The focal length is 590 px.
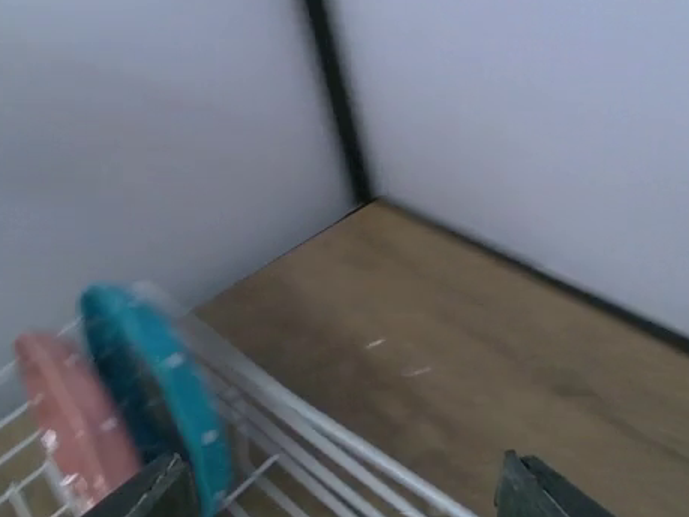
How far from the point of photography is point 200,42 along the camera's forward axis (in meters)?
0.651

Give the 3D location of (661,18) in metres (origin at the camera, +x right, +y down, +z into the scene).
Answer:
(0.210, -0.158, 0.393)

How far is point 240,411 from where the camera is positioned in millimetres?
535

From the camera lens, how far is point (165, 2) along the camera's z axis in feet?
2.018

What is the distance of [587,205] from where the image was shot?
52.2 centimetres

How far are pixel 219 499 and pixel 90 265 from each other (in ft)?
1.275

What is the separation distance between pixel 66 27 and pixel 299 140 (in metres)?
0.300

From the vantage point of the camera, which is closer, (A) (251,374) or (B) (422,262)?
(A) (251,374)

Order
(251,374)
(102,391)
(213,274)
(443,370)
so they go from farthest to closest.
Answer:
(213,274)
(251,374)
(443,370)
(102,391)

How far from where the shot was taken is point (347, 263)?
2.244 ft

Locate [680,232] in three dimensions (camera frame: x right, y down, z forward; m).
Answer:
(0.261, -0.020, 0.456)

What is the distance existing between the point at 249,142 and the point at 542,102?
363mm

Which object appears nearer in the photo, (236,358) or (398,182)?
(236,358)

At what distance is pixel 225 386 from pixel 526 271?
0.324m

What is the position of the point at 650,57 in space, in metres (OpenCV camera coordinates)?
(0.212, -0.139, 0.411)

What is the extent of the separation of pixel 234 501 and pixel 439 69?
1.462 ft

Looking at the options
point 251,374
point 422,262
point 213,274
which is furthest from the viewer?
point 213,274

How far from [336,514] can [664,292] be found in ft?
1.077

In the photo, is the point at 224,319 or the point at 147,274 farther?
the point at 147,274

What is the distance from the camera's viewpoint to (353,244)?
717 mm

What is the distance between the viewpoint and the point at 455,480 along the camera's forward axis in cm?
43.0

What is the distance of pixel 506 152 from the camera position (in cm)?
57.5

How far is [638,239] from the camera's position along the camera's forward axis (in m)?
0.494
